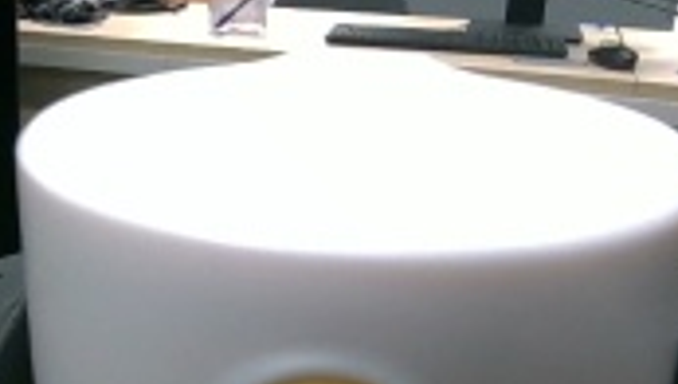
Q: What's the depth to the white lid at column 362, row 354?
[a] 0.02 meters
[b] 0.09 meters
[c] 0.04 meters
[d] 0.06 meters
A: d
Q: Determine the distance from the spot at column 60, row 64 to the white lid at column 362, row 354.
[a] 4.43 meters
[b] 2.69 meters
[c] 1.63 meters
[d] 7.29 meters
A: c
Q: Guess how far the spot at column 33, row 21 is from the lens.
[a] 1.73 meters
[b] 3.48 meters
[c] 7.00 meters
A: a
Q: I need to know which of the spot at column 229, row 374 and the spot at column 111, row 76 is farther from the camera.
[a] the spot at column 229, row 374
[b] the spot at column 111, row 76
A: b
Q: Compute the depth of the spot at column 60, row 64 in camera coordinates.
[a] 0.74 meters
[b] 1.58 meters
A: b
